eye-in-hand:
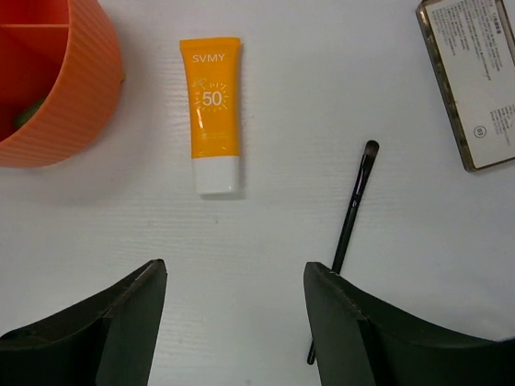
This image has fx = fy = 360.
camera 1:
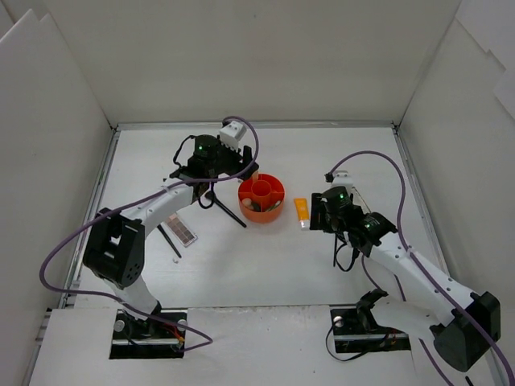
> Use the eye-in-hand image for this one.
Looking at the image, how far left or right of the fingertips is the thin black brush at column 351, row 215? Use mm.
87 right
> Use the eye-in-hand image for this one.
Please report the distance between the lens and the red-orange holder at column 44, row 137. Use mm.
214
